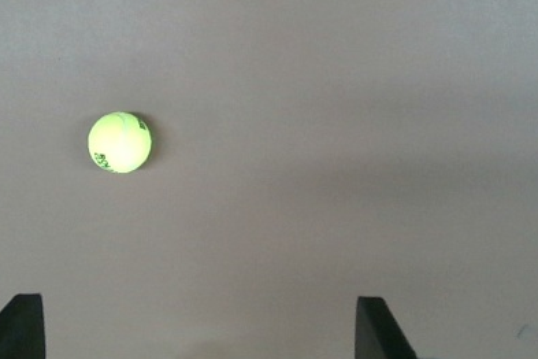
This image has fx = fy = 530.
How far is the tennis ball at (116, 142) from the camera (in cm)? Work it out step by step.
Actual size ≈ 6.7 cm
Endpoints: (89, 142), (151, 142)
Size in the image = 151 - 89 = 62 px
Depth = focal length × actual size / size in the image = 530 × 6.7 / 62 = 57.3 cm
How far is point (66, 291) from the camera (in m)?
0.654
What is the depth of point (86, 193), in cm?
63.7
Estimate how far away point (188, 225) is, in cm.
64.2
